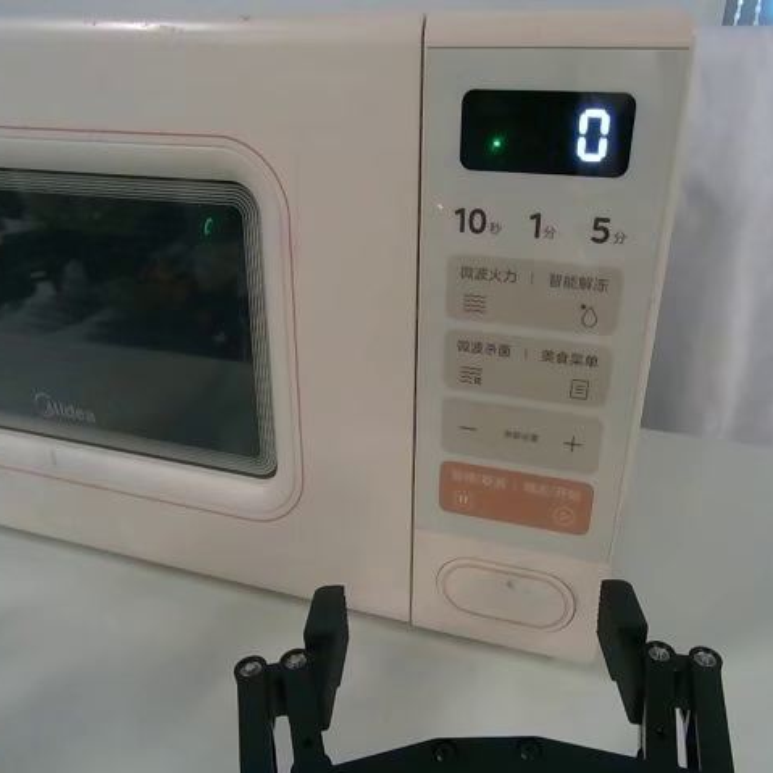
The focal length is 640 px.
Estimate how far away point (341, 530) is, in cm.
27.6
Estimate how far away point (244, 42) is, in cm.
21.0
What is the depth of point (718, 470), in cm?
45.9
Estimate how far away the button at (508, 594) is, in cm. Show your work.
Real size ≈ 5.6 cm
Edges: (438, 580), (573, 607)
Size in pixels = sqrt((573 - 438)^2 + (607 - 580)^2) = 138 px
Distance from the camera = focal length * real size / size in pixels = 640 * 5.6 / 138 = 26.0 cm
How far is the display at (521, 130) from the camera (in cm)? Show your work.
Real size ≈ 5.2 cm
Edges: (462, 128), (632, 136)
Size in pixels = sqrt((632 - 462)^2 + (136 - 128)^2) = 170 px
Distance from the camera = focal length * real size / size in pixels = 640 * 5.2 / 170 = 19.6 cm
